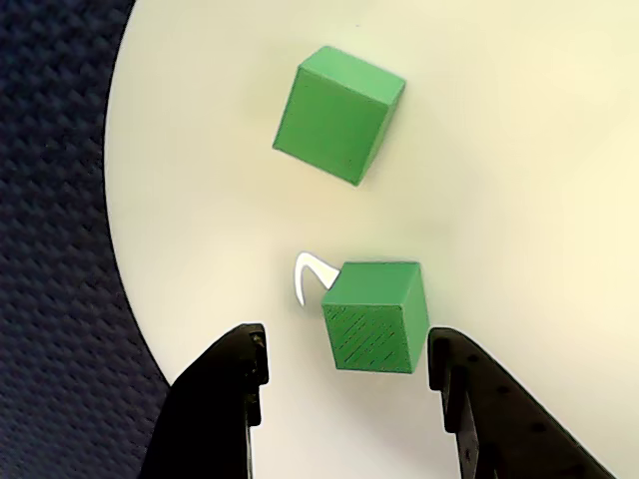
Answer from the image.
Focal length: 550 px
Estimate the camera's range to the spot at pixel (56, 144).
147 mm
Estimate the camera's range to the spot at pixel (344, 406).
176 mm
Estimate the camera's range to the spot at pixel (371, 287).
137 mm
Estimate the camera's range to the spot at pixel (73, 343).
183 mm
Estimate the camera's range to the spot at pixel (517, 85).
117 mm
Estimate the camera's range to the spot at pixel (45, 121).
142 mm
